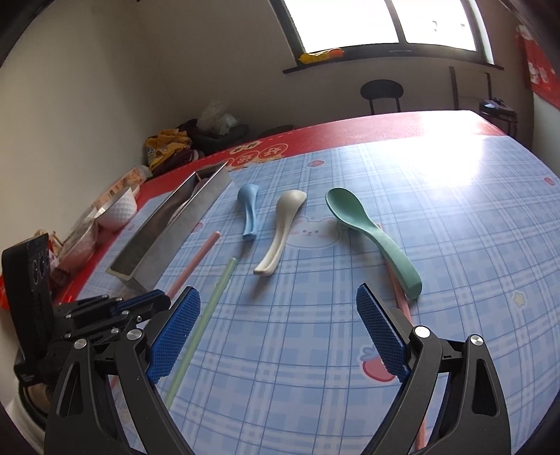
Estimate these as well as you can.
Which is closer: the spot at (361, 259), the spot at (358, 308)?
Answer:
The spot at (358, 308), by the look of it.
What is the distance between the camera and the spot at (300, 344)? Measure in millimeters. A rough figure will do.
Answer:
Its depth is about 143mm.
Need depth of the spot at (375, 160) from the camera. Measure in millimeters. A rough figure will do.
Answer:
It's 299mm away.
How far is the spot at (330, 406) from where the picture was taken? Measure in millimeters. A rough figure will do.
Answer:
101mm.
For this photo, is the spot at (257, 224) or the spot at (237, 405) closer to the camera?
Answer:
It looks like the spot at (237, 405) is nearer.
Measure how far the spot at (257, 224) and the spot at (375, 160) are from each other. Measure in millimeters. A rough figure will do.
Answer:
Roughly 208mm.
